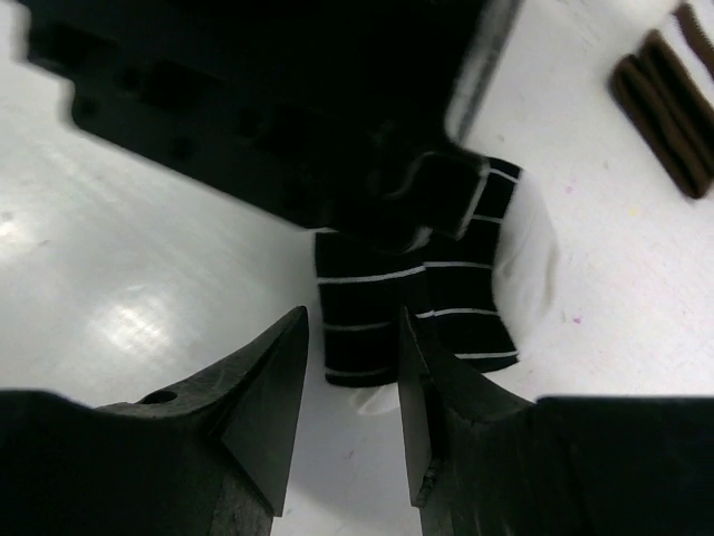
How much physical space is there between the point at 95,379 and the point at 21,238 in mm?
54

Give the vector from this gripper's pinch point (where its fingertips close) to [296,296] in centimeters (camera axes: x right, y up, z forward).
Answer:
(-2.1, 0.7, 1.4)

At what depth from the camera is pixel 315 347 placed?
16.4 centimetres

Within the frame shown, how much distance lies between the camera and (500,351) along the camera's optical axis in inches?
6.51

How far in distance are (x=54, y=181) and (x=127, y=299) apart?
0.047 meters

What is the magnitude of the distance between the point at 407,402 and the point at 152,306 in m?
0.097

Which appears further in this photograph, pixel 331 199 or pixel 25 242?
pixel 25 242

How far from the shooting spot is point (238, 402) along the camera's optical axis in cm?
7.4

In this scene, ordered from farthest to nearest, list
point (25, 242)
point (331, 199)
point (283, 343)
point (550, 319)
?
point (550, 319)
point (25, 242)
point (283, 343)
point (331, 199)

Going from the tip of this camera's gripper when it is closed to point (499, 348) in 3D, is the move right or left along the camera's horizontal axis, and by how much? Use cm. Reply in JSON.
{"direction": "right", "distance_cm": 5.5}

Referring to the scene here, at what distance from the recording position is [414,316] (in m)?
0.137

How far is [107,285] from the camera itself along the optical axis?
15.1 centimetres

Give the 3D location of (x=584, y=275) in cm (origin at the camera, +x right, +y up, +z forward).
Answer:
(9.2, -0.4, 18.4)

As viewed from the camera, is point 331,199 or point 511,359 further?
point 511,359

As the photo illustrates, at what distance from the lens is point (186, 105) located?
0.198 ft

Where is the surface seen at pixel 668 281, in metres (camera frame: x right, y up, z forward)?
(0.134, -0.007, 0.192)

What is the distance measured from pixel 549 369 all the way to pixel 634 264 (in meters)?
0.060

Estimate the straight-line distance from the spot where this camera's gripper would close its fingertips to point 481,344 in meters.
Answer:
0.051

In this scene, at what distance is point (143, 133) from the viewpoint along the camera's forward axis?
0.065 metres

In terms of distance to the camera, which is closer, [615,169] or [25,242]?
[25,242]

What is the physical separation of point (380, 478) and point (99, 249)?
0.133 meters

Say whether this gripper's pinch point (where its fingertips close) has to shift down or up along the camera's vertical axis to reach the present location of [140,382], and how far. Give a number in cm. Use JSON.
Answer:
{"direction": "down", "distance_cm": 2.3}

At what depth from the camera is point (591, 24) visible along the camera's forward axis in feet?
0.608

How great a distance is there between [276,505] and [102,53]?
98 millimetres

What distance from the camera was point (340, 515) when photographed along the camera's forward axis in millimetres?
166

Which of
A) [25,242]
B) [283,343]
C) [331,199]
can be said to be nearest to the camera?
[331,199]

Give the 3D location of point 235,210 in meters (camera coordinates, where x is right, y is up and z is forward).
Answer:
(-0.047, 0.020, 0.159)
